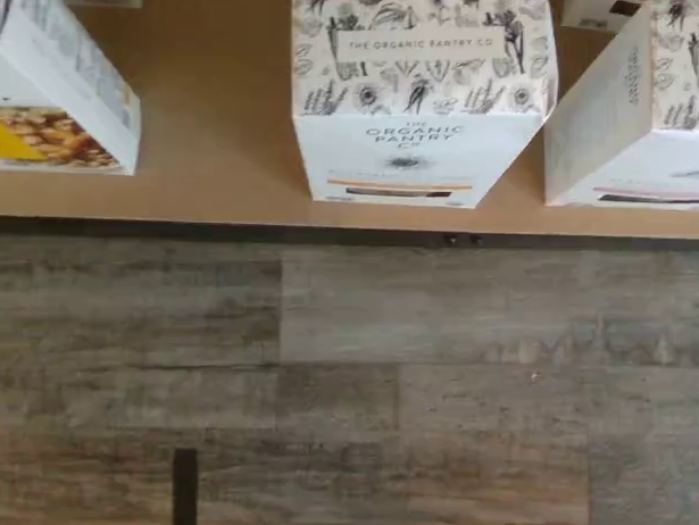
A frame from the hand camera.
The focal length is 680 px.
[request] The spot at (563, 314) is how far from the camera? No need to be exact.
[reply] Looks like 56 centimetres.
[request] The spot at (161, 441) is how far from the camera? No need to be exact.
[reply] Looks like 55 centimetres.
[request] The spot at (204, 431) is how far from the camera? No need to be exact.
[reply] Looks like 55 centimetres.
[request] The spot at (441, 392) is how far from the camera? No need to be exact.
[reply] Looks like 55 centimetres.
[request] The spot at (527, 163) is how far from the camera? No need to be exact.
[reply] Looks like 50 centimetres.
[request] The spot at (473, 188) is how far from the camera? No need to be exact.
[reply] Looks like 44 centimetres.
